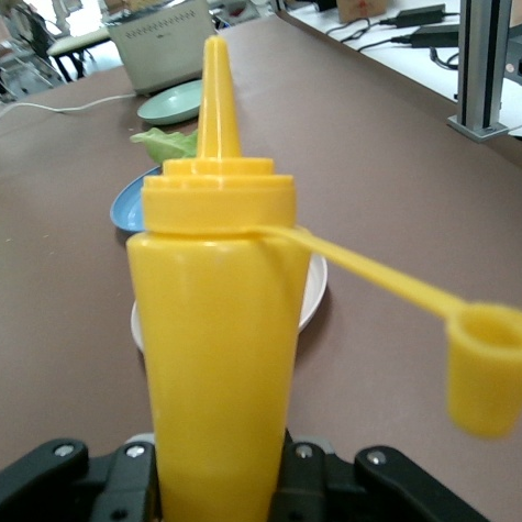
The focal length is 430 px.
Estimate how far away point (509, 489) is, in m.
0.26
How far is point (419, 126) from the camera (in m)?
0.62
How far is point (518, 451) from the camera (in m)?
0.27
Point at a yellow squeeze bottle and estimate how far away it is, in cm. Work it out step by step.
Location: (218, 286)
Opposite edges: (137, 295), (305, 273)
Apparent span = √((305 − 137)² + (295 − 273)²) = 169 px
Physical span ≈ 3.9 cm
Distance = focal length × physical span ÷ apparent span = 430 × 3.9 ÷ 169 = 9.9 cm
